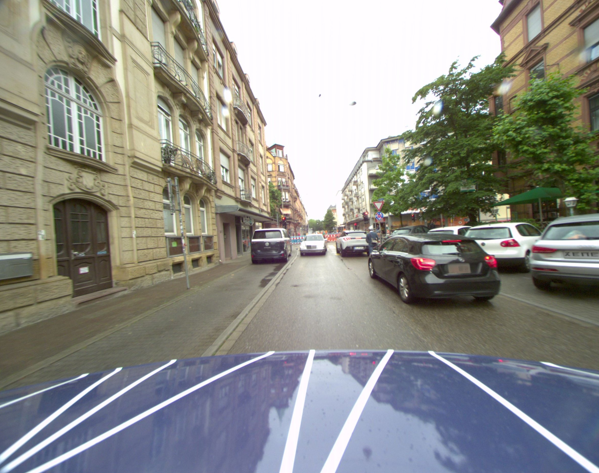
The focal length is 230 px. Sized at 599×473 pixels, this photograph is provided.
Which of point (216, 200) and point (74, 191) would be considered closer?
point (74, 191)

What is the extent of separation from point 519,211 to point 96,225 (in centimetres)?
2293

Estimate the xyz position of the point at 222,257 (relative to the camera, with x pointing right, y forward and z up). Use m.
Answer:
(-4.40, 13.74, -1.21)

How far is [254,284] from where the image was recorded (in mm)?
8001

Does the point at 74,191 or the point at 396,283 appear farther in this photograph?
the point at 74,191

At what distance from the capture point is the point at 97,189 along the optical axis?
652cm

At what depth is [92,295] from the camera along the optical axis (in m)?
6.49

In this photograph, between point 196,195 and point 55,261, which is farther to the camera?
point 196,195

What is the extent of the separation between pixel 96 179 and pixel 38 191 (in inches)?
57.9

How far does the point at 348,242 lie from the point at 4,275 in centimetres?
1199

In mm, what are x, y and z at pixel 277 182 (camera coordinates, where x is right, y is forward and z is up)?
(-4655, 50891, 11780)

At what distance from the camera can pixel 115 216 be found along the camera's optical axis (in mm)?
7079

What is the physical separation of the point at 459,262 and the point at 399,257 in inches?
59.1

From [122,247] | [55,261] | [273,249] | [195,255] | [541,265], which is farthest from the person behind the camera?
[273,249]

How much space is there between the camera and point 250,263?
13678 mm

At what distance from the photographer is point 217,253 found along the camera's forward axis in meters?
13.3

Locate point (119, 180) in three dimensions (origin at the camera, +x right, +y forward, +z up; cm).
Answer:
(-526, 715, 165)

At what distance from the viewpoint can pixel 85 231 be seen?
23.1 ft

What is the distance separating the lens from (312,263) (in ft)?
41.6

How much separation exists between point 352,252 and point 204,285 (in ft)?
26.6

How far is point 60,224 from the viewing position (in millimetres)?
5792

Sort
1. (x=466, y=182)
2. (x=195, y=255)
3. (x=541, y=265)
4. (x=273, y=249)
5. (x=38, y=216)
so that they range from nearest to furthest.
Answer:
(x=541, y=265), (x=38, y=216), (x=195, y=255), (x=273, y=249), (x=466, y=182)

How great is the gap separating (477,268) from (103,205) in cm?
913
